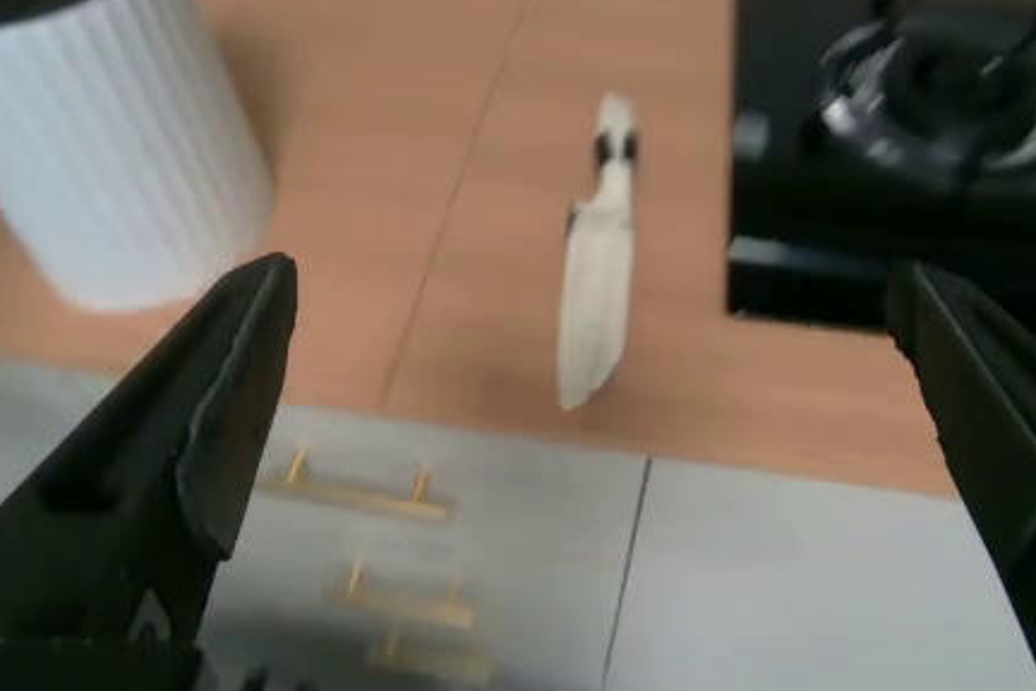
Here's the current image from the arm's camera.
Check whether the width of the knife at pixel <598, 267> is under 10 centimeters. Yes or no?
yes
